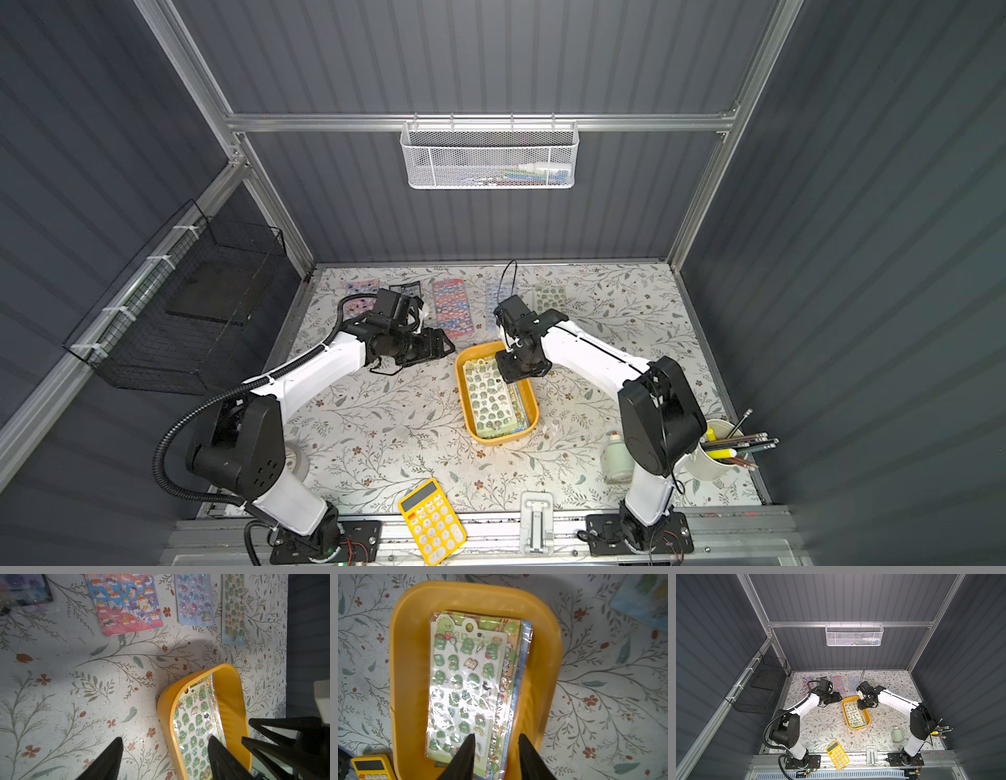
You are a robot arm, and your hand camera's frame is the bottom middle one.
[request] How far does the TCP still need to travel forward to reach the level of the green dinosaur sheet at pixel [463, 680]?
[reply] 0.059 metres
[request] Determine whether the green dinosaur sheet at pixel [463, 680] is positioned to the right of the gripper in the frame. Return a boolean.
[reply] False
